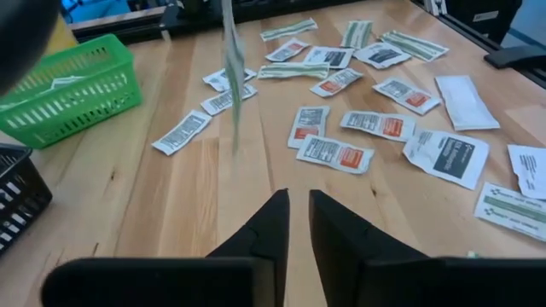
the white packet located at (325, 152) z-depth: 24 centimeters
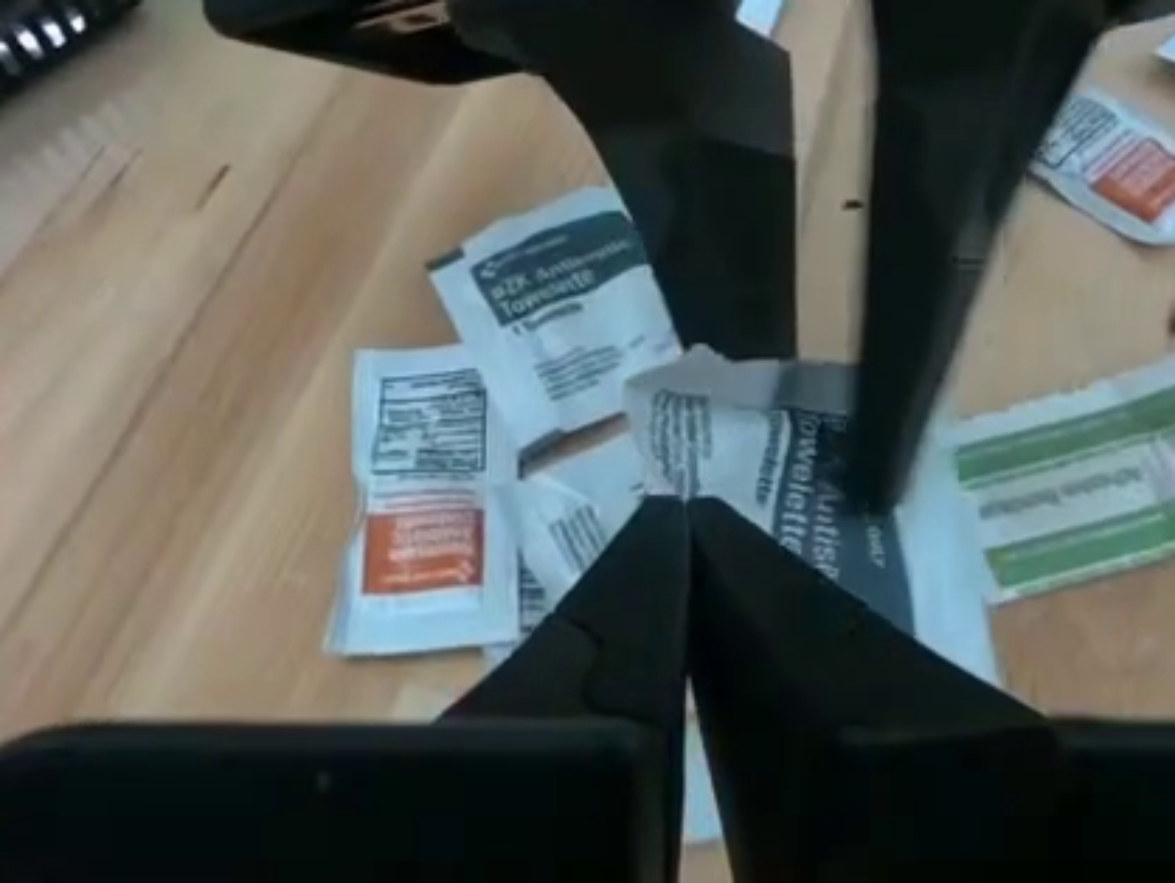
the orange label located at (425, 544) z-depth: 17 centimeters
